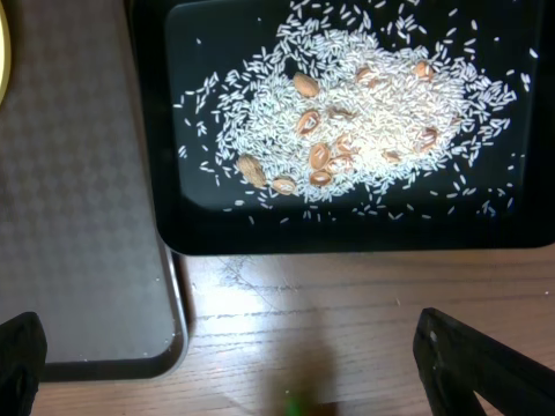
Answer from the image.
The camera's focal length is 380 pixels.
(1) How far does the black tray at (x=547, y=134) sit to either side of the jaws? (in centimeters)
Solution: Right: 21.5 cm
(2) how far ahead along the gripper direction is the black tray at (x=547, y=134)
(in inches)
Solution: Roughly 6.9 in
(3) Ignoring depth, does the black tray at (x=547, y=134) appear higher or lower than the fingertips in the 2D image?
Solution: Higher
